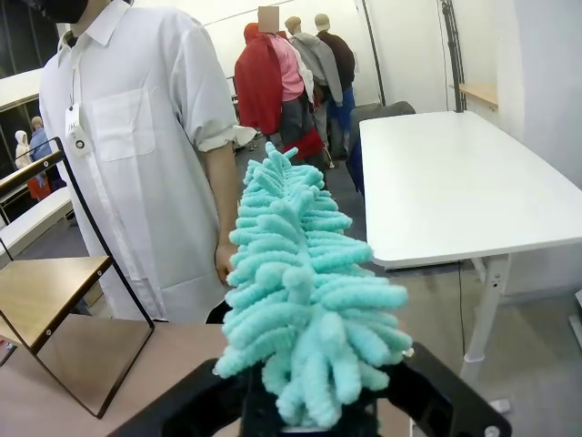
- farther item, the spot at x=376, y=248 vs the spot at x=551, y=150: the spot at x=551, y=150
- the spot at x=325, y=107 camera range: 3130 mm
- distance from camera to the spot at x=260, y=64: 2025 mm
- the spot at x=492, y=342 vs the spot at x=436, y=101 nearer camera: the spot at x=492, y=342
- the spot at x=174, y=378 depth estimate: 429 mm
- spatial distance the spot at x=260, y=64 to the spot at x=551, y=150: 1809 mm
